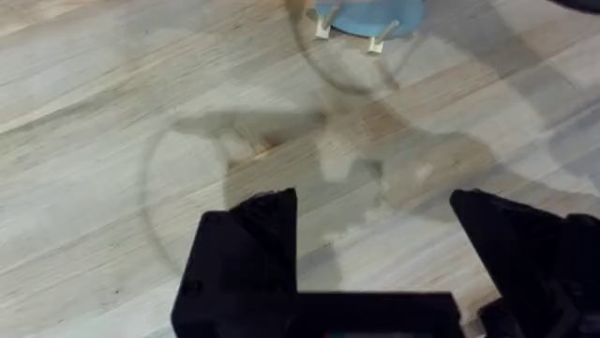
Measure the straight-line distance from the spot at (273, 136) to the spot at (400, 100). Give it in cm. 17.0 centimeters
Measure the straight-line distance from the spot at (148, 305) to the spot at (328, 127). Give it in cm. 30.4 centimeters
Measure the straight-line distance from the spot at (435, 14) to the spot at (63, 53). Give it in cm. 44.6 centimeters
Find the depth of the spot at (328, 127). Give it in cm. 42.5 centimeters
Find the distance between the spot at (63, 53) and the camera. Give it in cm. 37.6 centimeters
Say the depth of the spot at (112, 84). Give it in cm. 38.6 centimeters
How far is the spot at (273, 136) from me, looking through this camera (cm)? 41.5 centimeters
